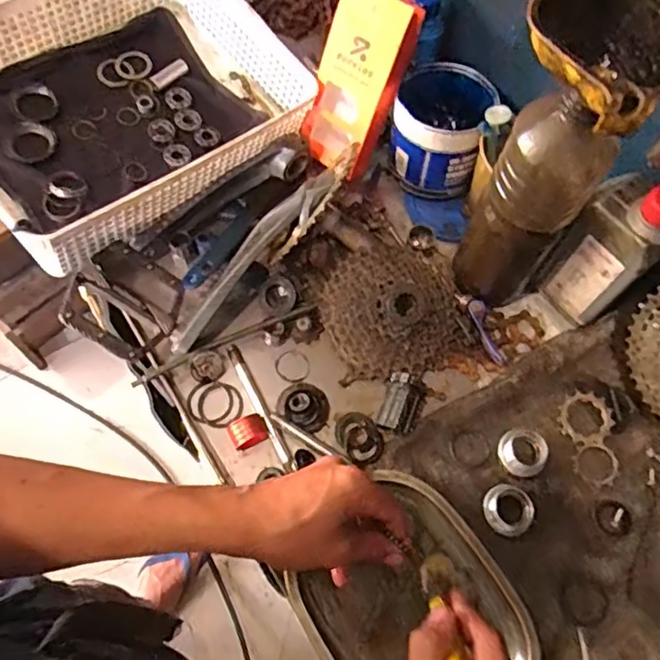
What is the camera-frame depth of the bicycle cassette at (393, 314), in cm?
57.7
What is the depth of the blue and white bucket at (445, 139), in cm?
63.5
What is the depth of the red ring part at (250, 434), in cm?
54.3
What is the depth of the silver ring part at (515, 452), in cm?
54.7
